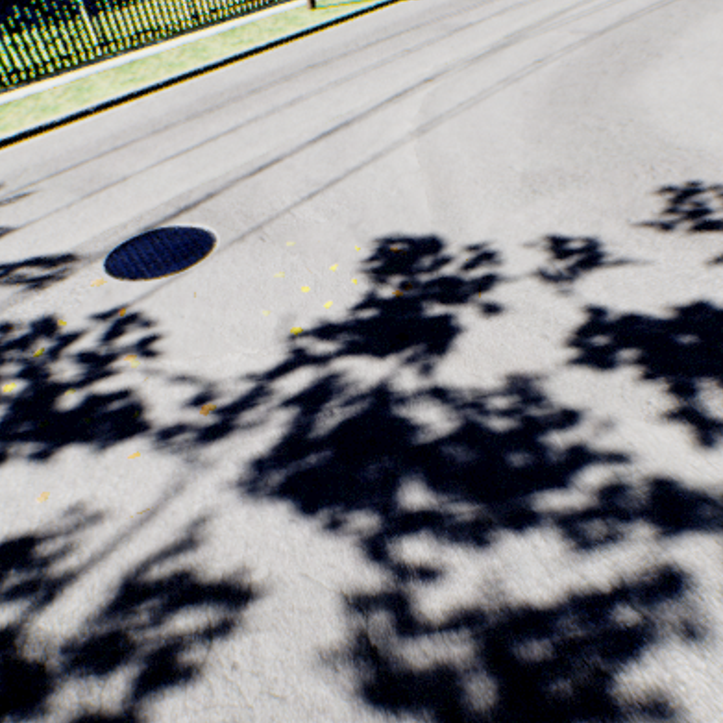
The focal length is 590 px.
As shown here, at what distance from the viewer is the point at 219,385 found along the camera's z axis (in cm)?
437

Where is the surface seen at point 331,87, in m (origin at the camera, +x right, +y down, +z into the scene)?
(-0.46, -4.43, 9.94)

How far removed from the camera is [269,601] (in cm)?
297

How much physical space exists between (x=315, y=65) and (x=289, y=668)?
10905 mm

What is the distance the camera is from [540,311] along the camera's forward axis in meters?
4.56

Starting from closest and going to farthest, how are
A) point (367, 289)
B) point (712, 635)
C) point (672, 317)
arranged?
1. point (712, 635)
2. point (672, 317)
3. point (367, 289)

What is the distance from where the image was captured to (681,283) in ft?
15.1

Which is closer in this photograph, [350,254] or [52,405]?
[52,405]

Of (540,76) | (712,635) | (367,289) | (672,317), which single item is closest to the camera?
(712,635)

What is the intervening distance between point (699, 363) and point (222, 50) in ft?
38.9

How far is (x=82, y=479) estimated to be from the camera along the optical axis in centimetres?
381

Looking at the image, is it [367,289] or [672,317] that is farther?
[367,289]

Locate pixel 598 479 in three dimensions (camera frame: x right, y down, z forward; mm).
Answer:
(1348, 675, 3280)

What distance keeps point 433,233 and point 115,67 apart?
33.1 feet

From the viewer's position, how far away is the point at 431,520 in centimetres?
322

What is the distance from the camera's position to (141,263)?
19.8 ft

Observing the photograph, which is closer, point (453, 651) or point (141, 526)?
point (453, 651)

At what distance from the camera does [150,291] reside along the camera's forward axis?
5.57 metres

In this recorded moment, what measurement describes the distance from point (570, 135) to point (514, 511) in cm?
554

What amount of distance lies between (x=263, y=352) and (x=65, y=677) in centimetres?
250

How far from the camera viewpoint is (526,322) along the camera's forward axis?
14.7 ft

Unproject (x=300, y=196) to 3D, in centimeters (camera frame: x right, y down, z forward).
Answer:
(-67, -183, 678)

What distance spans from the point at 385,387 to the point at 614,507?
5.49 ft
